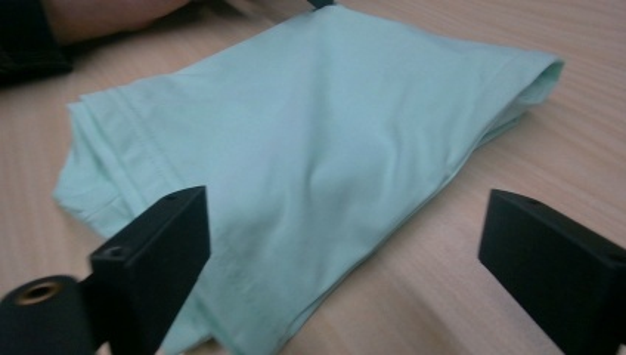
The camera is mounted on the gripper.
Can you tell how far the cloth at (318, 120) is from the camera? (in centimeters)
17.0 cm.
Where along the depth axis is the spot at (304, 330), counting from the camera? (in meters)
0.114 m.
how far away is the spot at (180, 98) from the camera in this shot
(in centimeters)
19.7 cm.
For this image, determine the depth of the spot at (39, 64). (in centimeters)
22.4 cm.
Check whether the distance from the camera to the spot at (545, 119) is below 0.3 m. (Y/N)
Y.
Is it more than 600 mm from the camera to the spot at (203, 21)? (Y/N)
N.
